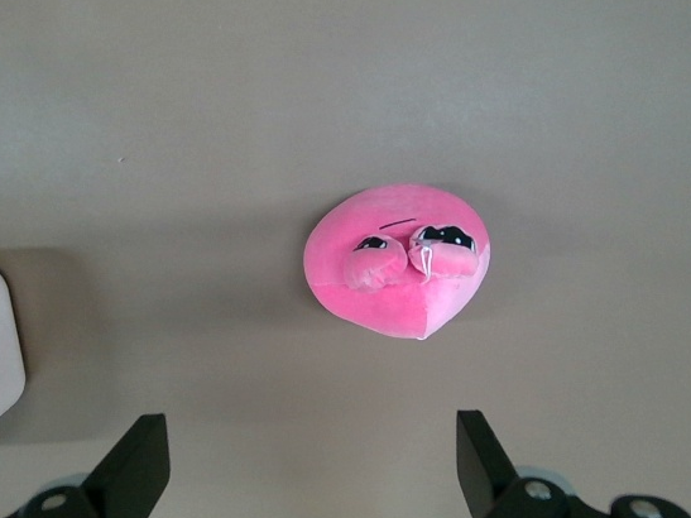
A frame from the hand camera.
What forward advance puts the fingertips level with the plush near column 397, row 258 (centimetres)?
roughly 22.0cm
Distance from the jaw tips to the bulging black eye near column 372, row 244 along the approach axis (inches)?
roughly 9.4in
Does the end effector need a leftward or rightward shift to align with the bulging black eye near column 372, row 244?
right
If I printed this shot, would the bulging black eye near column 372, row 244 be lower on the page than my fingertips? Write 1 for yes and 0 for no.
0
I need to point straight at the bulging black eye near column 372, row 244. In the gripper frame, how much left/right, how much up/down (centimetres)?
3.5cm right, 2.9cm up
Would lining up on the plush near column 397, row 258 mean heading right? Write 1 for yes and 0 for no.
1
